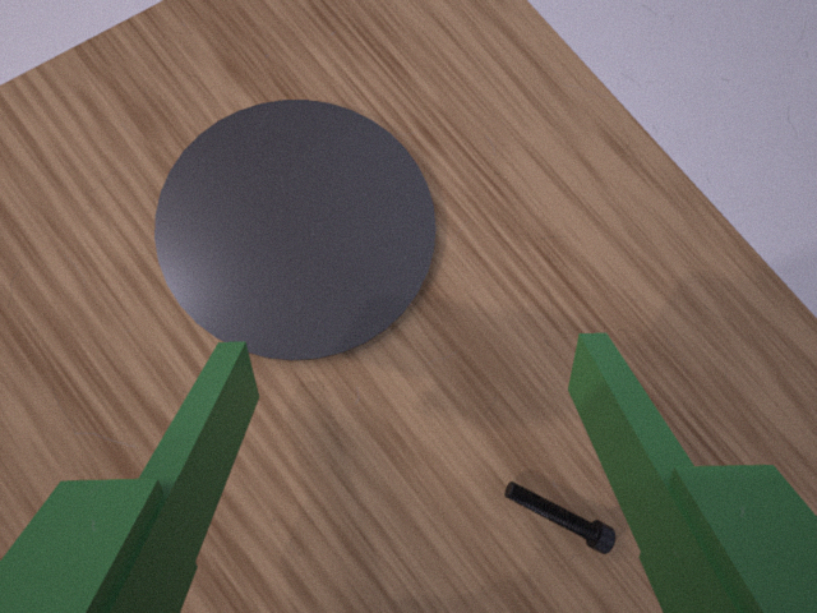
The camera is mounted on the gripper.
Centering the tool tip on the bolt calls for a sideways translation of 50 mm to the right.
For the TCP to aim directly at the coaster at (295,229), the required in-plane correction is 41 mm to the left and 19 mm up.
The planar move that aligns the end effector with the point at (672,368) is 99 mm to the right and 30 mm down.
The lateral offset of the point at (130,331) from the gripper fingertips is 95 mm to the left.
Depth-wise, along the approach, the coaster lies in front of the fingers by 55 mm.
